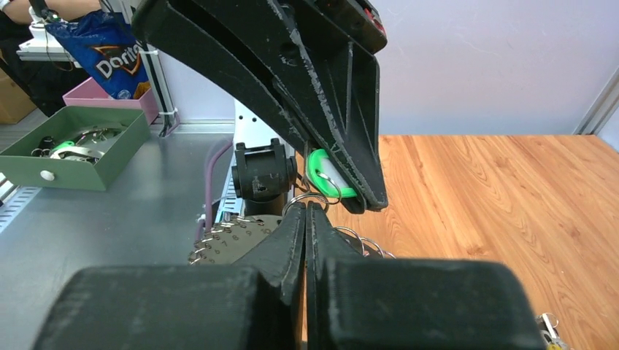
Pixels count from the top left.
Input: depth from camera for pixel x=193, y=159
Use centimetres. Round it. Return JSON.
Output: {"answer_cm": 65}
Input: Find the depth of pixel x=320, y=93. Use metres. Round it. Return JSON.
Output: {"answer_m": 0.13}
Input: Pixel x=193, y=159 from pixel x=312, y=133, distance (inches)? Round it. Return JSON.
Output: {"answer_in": 22}
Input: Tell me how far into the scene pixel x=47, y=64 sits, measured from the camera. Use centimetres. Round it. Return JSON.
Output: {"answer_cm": 112}
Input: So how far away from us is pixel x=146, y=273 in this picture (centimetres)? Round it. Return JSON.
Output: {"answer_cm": 3}
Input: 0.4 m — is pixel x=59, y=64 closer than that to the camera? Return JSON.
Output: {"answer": false}
